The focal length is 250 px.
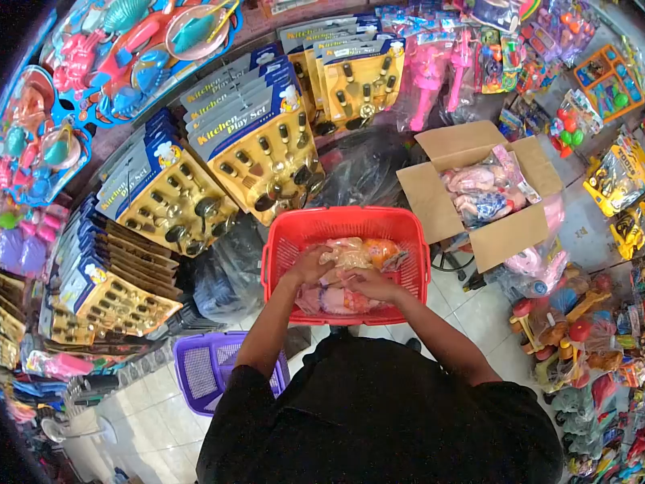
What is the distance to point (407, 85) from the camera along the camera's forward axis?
2.352 ft

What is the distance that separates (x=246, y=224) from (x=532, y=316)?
165.0 cm

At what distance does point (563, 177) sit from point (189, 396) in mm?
2035

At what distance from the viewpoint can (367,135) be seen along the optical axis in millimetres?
1125

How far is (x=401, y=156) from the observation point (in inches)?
44.19

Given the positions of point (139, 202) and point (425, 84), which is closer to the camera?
point (139, 202)

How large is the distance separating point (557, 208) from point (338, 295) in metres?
1.19

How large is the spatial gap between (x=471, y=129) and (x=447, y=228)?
0.43 metres

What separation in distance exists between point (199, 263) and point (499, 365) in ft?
6.44

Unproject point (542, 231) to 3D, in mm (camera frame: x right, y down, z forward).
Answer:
(808, -46, 646)

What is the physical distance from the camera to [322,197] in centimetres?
101.6

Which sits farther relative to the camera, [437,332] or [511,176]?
[511,176]

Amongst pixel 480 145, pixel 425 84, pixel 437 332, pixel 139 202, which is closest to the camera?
pixel 437 332

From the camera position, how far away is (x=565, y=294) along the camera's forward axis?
2.903ft

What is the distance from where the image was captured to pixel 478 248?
2.114ft

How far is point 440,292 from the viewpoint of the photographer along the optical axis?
4.438 ft

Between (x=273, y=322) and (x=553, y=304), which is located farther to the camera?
(x=553, y=304)

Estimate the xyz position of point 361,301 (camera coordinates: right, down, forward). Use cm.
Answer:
(11.2, 17.3, 70.5)

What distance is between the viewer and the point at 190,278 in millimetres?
1076

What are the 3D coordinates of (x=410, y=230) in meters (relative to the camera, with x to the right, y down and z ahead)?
(0.226, -0.030, 0.612)

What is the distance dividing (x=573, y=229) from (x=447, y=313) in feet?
3.34

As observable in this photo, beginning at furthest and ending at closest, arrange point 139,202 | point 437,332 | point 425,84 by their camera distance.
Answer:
1. point 425,84
2. point 139,202
3. point 437,332

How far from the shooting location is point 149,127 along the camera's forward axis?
0.47m
